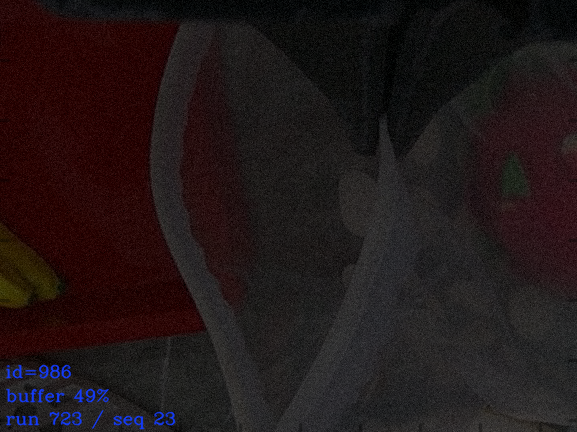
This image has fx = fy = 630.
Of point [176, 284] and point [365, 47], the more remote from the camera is point [176, 284].
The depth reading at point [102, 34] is 409 mm.
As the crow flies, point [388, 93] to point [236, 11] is 75 mm.
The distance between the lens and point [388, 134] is 124 mm.
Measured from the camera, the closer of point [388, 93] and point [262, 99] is point [388, 93].
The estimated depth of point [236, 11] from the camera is 33 mm.
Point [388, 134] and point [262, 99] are 266 mm apart.
